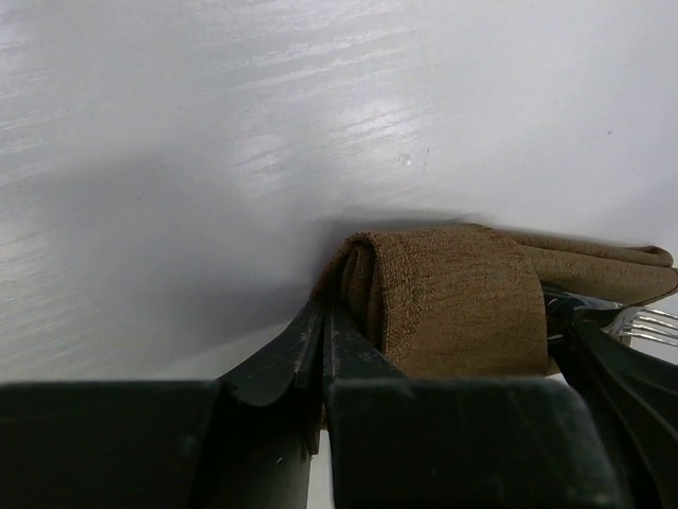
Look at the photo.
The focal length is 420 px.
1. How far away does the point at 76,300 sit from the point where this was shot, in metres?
0.110 m.
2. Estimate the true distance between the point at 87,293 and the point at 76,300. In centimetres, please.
0.3 cm.
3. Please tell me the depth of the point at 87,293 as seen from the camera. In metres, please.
0.111 m.
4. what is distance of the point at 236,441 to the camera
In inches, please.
1.6 in.
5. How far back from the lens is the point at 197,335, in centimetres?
13.5 cm.
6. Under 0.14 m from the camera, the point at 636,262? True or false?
False.
